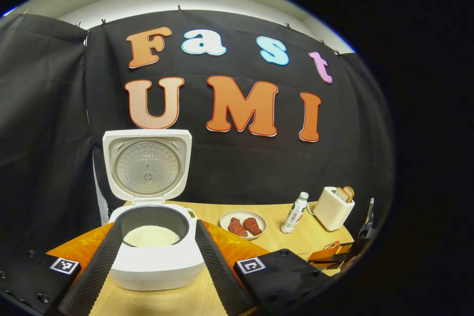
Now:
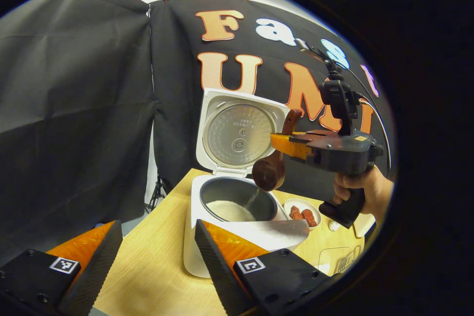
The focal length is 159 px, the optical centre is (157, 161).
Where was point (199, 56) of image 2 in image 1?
[126, 85]
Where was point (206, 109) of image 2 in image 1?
[107, 151]
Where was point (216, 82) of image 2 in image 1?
[143, 111]
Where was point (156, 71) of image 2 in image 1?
[90, 105]
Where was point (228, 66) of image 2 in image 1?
[152, 92]
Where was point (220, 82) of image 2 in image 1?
[146, 110]
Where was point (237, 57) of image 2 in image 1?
[160, 81]
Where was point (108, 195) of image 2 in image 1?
[63, 227]
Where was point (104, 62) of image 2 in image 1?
[38, 106]
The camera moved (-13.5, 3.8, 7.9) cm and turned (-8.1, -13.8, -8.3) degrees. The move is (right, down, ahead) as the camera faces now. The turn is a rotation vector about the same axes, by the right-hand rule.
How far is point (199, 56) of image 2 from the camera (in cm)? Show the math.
Same point in image 1: (126, 85)
Lens distortion: too large to triangulate
Depth by eye ≈ 65.7 cm
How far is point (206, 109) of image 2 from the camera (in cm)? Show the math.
Same point in image 1: (107, 151)
Lens distortion: too large to triangulate
Depth by eye ≈ 34.2 cm
